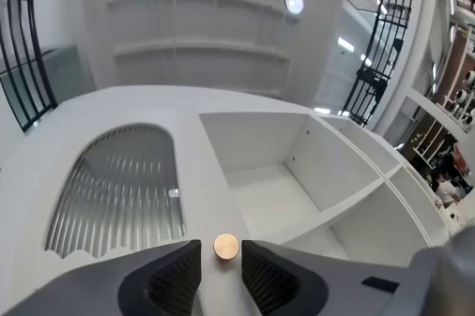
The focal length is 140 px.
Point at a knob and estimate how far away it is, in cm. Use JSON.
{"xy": [226, 248], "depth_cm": 8.7}
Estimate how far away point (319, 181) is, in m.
0.431
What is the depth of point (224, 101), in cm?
105.9
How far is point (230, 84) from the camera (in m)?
4.038
